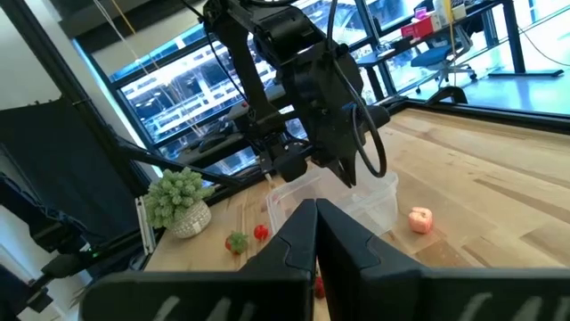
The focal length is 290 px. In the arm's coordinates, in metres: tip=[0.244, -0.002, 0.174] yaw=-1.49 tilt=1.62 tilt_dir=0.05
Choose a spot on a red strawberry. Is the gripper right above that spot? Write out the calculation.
Red strawberry: pixel (236, 241)
Where the gripper would land: below the image
Offset right in the image ≈ -0.184 m
Offset up in the image ≈ 0.324 m
Image right, in the arm's axes = (cos(yaw), sin(yaw)) = (cos(-1.49), sin(-1.49)) = (0.081, -0.997)
Image up, in the arm's axes = (-sin(yaw), cos(yaw)) = (0.997, 0.081)
Move = offset right · image right + offset up · image up = -0.184 · (0.081, -0.997) + 0.324 · (0.997, 0.081) = (0.308, 0.210) m
Target = tip + move = (0.244, -0.002) + (0.308, 0.210) = (0.552, 0.208) m
Distance to move = √(0.308² + 0.210²) = 0.373 m
Lined up (within 0.02 m)? 0.373 ≥ 0.02, so no
